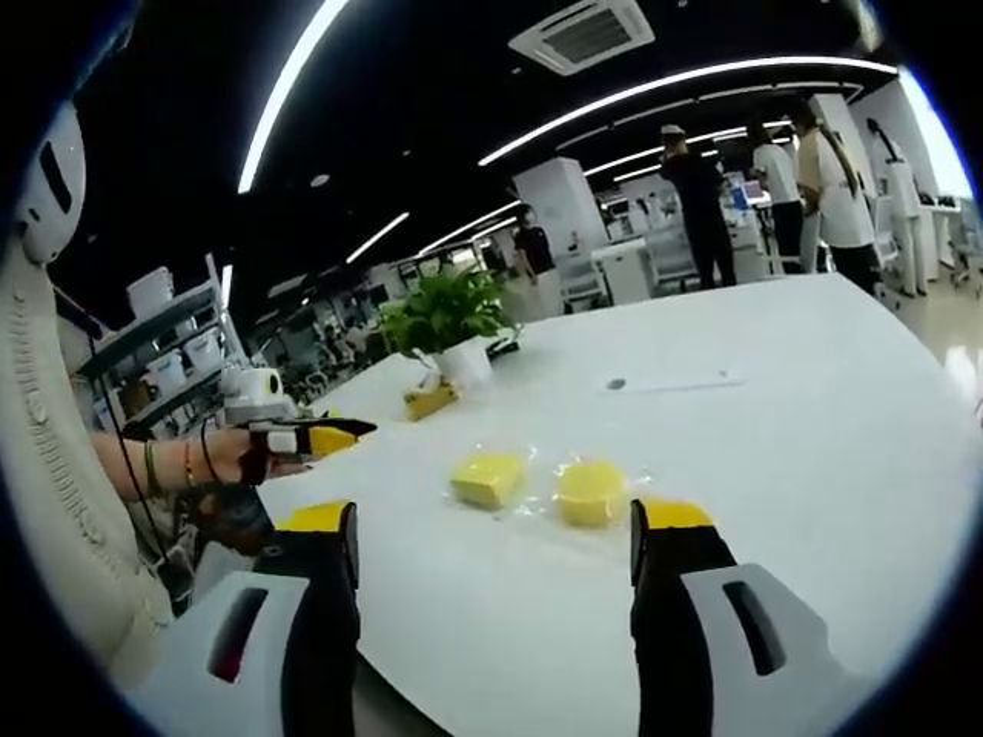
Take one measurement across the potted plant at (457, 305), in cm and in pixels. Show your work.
Actual span ~ 26.1 cm
Edges: (430, 355), (476, 272)
Span in the image = sqrt((476 - 430)**2 + (355 - 272)**2) = 95 px
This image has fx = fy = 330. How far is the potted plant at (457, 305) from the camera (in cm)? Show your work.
Distance = focal length * actual span / span in the image = 330 * 26.1 / 95 = 90.7 cm
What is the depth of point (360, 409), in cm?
113.7
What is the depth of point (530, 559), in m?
0.31
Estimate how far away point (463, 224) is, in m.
5.29
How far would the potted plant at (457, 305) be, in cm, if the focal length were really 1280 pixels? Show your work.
Distance = focal length * actual span / span in the image = 1280 * 26.1 / 95 = 351.7 cm
